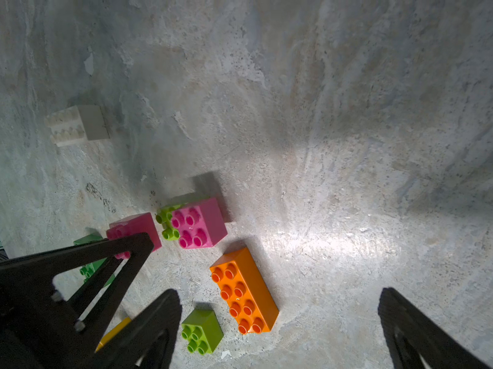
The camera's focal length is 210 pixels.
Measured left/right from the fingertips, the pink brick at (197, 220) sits 0.060 m left.
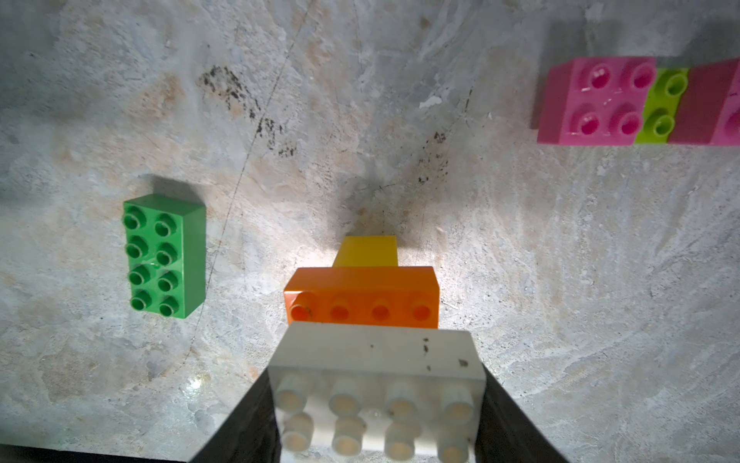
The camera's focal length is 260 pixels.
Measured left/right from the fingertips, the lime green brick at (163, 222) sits 0.113 m left.
